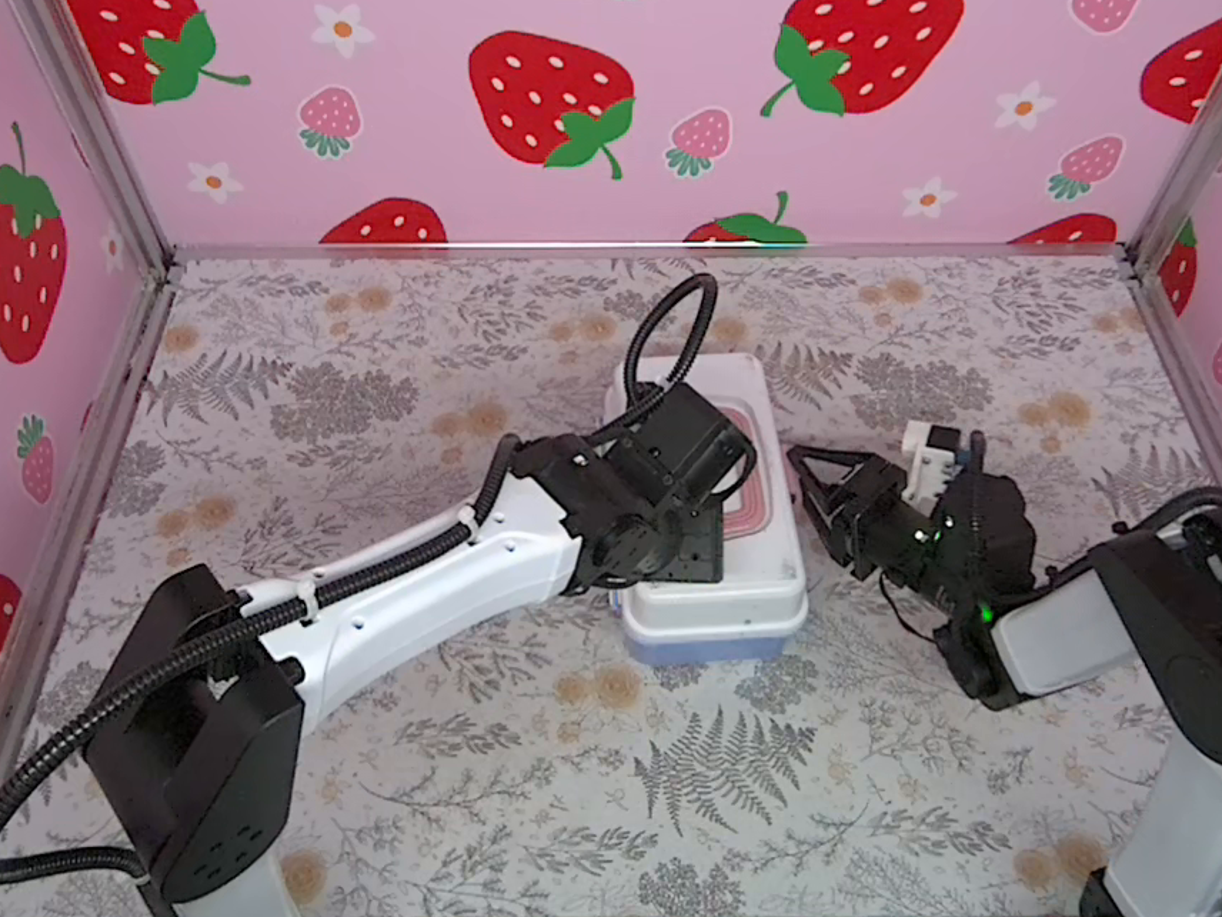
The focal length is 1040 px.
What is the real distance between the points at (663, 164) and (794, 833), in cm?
70.0
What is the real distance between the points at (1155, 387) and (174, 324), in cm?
108.2
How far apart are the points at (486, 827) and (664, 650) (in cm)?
20.6
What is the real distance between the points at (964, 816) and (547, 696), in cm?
35.4
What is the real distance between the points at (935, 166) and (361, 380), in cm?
69.0
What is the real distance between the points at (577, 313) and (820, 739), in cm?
52.5
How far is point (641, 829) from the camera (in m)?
0.834
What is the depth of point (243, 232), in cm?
125.2
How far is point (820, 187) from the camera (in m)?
1.219
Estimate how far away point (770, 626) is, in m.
0.854
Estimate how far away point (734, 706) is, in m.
0.897
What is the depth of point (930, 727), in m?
0.885
